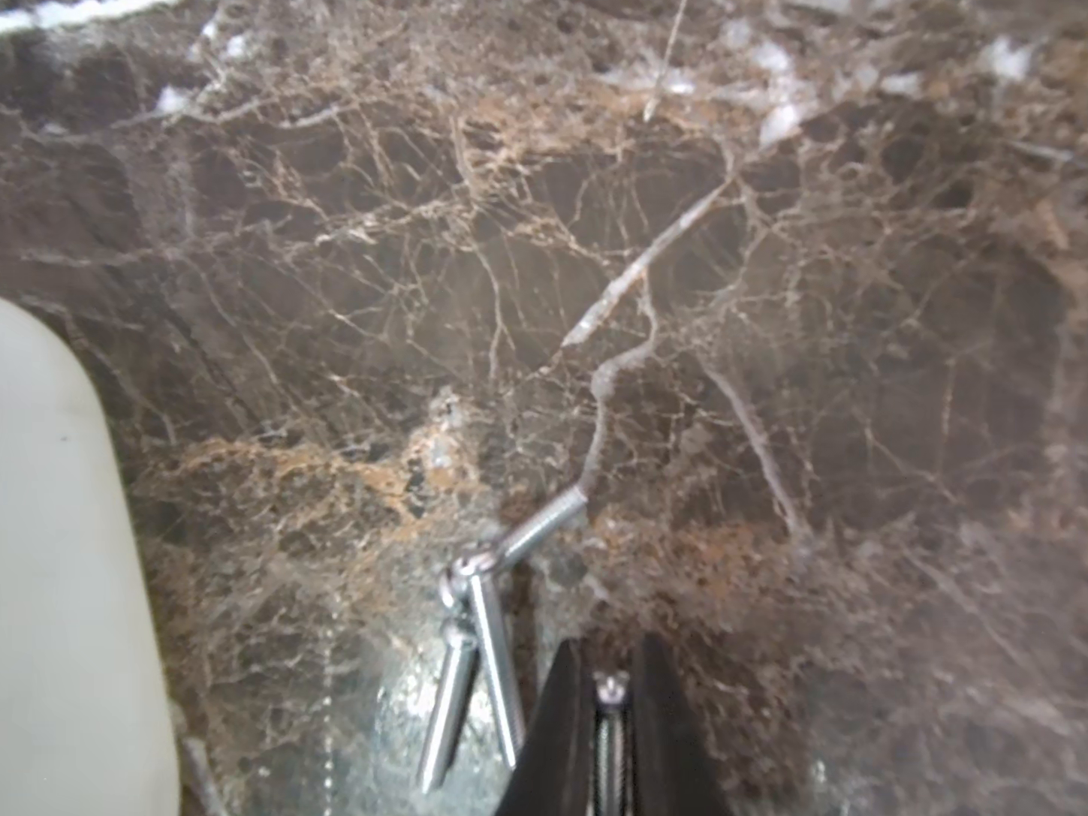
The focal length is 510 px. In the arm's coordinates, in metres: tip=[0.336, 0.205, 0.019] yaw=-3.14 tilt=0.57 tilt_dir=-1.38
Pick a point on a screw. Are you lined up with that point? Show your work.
Screw: pixel (610, 688)
Where the gripper would land: (606, 666)
Offset right in the image ≈ 0.001 m
Offset up in the image ≈ -0.003 m
Image right, in the arm's axes = (cos(yaw), sin(yaw)) = (cos(-3.14), sin(-3.14)) = (-1.000, -0.002)
Image up, in the arm's axes = (-sin(yaw), cos(yaw)) = (0.002, -1.000)
Move = offset right × image right + offset up × image up = 0.001 × (-1.000, -0.002) + (-0.003) × (0.002, -1.000) = (-0.001, 0.003) m
Target = tip + move = (0.336, 0.205) + (-0.001, 0.003) = (0.335, 0.208) m
Length of the move = √((-0.001)² + 0.003²) = 0.003 m
Lined up (within 0.02 m)? 0.003 < 0.02, so yes
